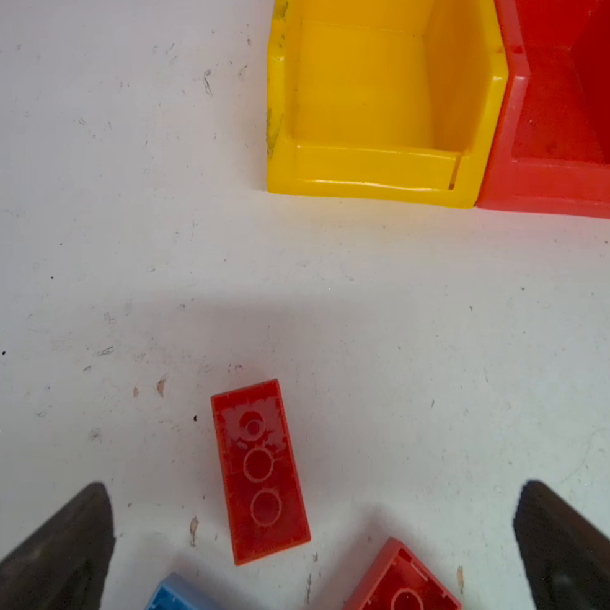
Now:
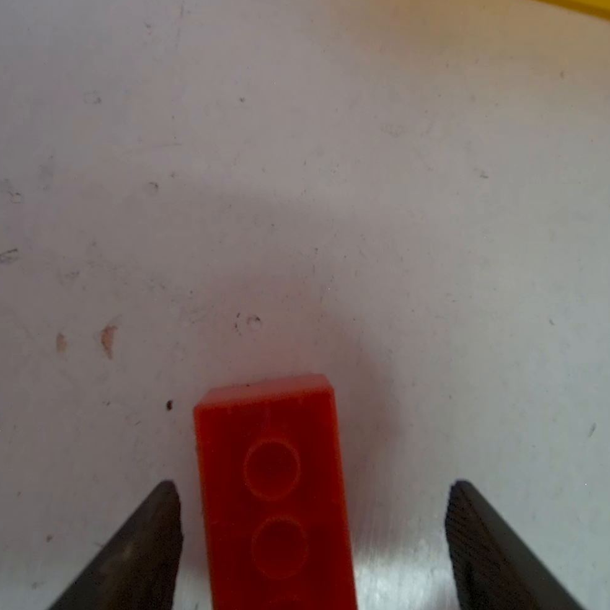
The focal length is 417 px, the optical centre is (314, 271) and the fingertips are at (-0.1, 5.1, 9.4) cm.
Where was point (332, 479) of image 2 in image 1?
[283, 428]
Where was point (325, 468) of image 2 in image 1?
[278, 422]
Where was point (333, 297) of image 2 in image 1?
[279, 350]
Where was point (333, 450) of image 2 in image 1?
[282, 413]
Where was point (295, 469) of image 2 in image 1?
[263, 424]
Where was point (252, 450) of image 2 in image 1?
[241, 415]
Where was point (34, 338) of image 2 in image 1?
[121, 392]
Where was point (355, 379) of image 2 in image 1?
[296, 391]
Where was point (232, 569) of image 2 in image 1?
[234, 481]
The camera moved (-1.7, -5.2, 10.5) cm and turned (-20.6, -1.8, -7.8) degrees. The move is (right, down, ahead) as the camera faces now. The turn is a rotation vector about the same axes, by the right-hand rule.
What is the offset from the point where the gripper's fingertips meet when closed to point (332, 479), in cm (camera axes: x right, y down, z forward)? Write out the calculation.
Match in image 1: (283, 428)
Lens distortion: small
Without the rotation = (283, 428) rotated by (20.6, 1.8, 7.8) degrees = (288, 267)
Disparity in y = 267 − 479 = -212 px
Pixels from centre = 267 − 271 = -4 px
Depth = (focal length × move down − pixels from centre × move ahead) / disparity = (417 × (-5.2) − (-4) × 10.5) / (-212) = (-2168.4 − (-42)) / (-212) = -2126.4 / (-212) = 10.0 cm
Right of the camera ≈ 0.4 cm
Down from the camera ≈ 4.7 cm
Offset = (right, down, depth) − fingertips = (0.4, 4.7, 10.0) − (-0.1, 5.1, 9.4) = (0.5, -0.4, 0.6) cm
Between the fingers? maybe
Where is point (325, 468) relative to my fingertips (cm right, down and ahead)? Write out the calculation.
Match in image 1: (278, 422)
Lens distortion: small
Without the rotation = (278, 422) rotated by (20.6, 1.8, 7.8) degrees = (284, 261)
Disparity in y = 261 − 468 = -207 px
Pixels from centre = 261 − 271 = -10 px
Depth = (focal length × move down − pixels from centre × move ahead) / disparity = (417 × (-5.2) − (-10) × 10.5) / (-207) = (-2168.4 − (-105)) / (-207) = -2063.4 / (-207) = 10.0 cm
Right of the camera ≈ 0.3 cm
Down from the camera ≈ 4.4 cm
Offset = (right, down, depth) − fingertips = (0.3, 4.4, 10.0) − (-0.1, 5.1, 9.4) = (0.4, -0.7, 0.6) cm
Between the fingers? maybe
